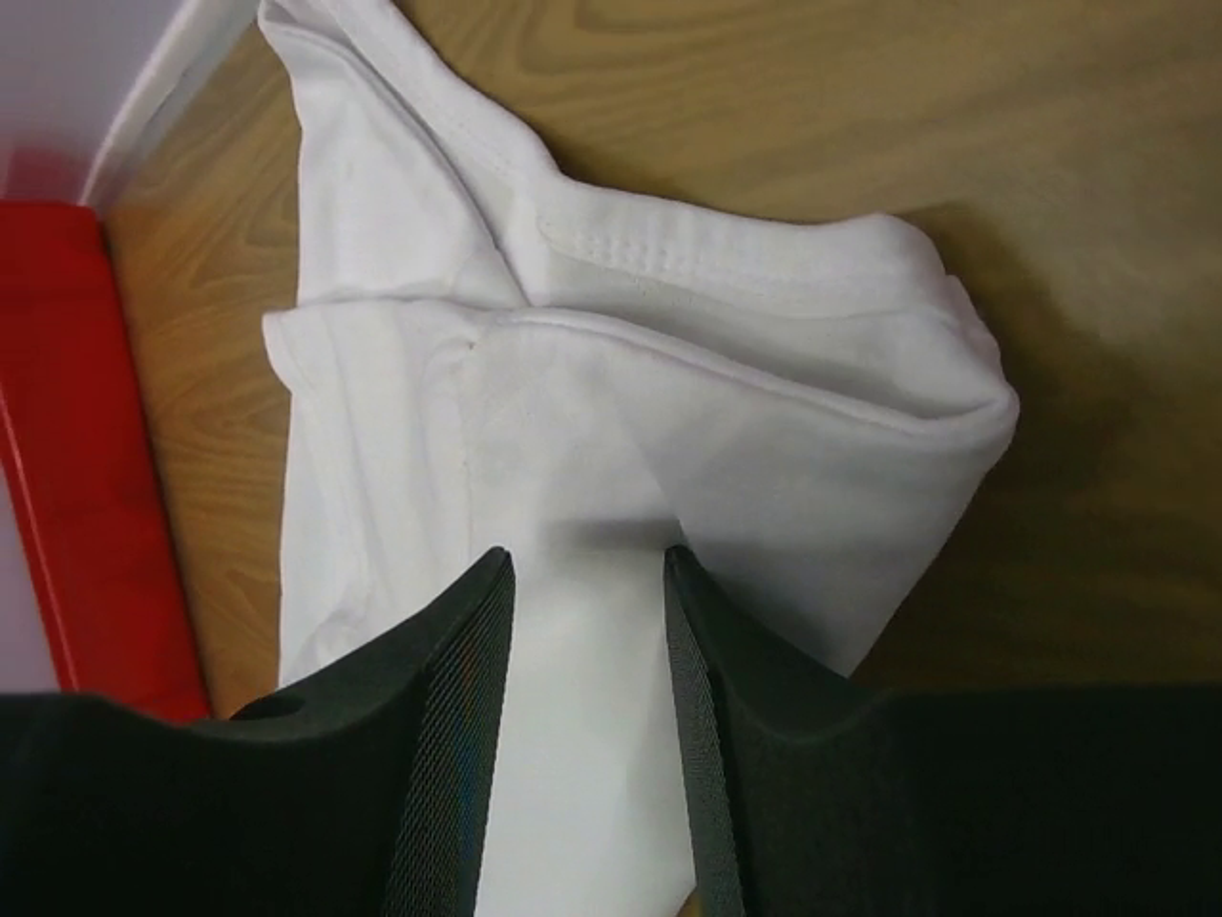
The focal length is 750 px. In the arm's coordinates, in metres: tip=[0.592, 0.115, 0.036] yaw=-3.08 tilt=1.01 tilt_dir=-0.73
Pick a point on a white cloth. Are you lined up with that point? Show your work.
White cloth: pixel (631, 402)
Spot straight below the gripper: (619, 550)
Gap right in the picture ≈ 0.009 m
Gap up in the picture ≈ 0.033 m
Picture right, in the arm's axes = (cos(yaw), sin(yaw)) = (cos(-3.08), sin(-3.08)) = (-0.998, -0.062)
Picture up, in the arm's axes = (-sin(yaw), cos(yaw)) = (0.062, -0.998)
Move = gap right × picture right + gap up × picture up = 0.009 × (-0.998, -0.062) + 0.033 × (0.062, -0.998) = (-0.007, -0.033) m
Goal = tip + move = (0.592, 0.115) + (-0.007, -0.033) = (0.585, 0.082) m
Length of the move = √((-0.007)² + (-0.033)²) = 0.034 m
Lined up (within 0.02 m)? 0.034 ≥ 0.02, so no
